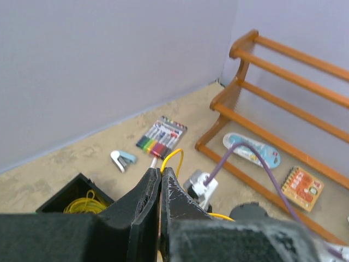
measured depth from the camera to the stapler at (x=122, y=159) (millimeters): 646
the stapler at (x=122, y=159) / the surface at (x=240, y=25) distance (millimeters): 562
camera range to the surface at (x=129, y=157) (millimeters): 650
